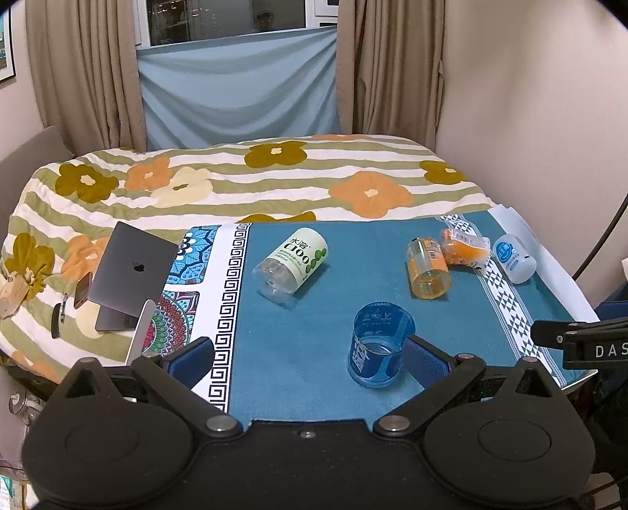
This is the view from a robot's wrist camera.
Input: In this photo, does the flowered bedspread at [236, 184] lie less than 24 inches from the point the shot was taken from?
Output: No
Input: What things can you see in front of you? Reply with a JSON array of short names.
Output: ["bed", "flowered bedspread", "laptop", "teal tablecloth", "green-and-white labelled bottle", "clear blue cup", "amber container", "orange packet", "white and blue container", "curtains", "window"]
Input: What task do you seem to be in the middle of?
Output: Reaching for the clear blue cup, perhaps to pick it up.
Input: the depth at the laptop at [126, 279]? (Unit: inches)
Output: 24.2 inches
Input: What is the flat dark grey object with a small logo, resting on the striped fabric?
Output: It is a laptop.
